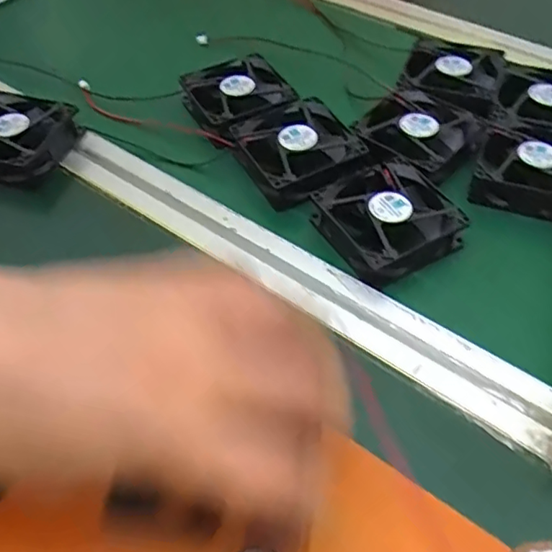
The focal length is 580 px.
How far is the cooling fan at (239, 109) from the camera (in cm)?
48.6
